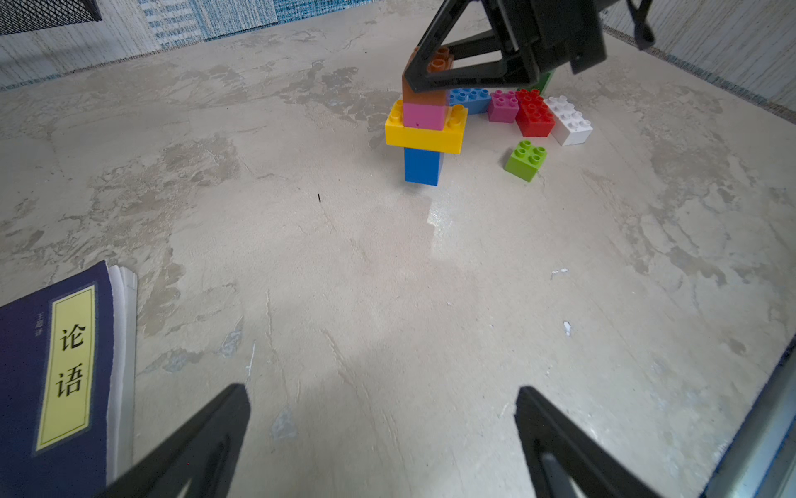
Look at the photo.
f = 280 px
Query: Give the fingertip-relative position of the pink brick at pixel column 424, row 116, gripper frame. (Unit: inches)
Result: right: 1.2 inches, up: 2.8 inches and forward: 6.9 inches
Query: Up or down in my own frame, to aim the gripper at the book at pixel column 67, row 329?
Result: down
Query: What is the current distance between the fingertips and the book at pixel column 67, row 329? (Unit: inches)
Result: 9.4 inches
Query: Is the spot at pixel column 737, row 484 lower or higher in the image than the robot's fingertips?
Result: lower
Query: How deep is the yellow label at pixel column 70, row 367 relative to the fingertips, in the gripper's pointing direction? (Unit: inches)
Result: 2.5 inches
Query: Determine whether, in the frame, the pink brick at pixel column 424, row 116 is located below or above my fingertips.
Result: above
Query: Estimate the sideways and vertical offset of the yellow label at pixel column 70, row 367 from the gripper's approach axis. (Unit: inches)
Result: left: 8.0 inches and down: 2.4 inches
